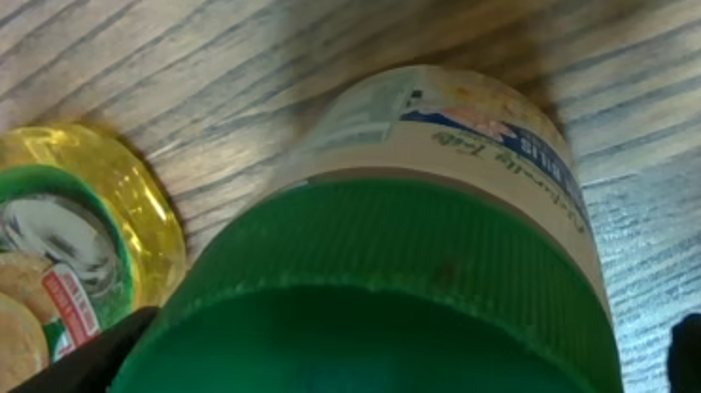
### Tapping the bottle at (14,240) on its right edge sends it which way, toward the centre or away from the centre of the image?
away from the centre

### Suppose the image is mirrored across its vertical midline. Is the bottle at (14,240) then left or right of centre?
right

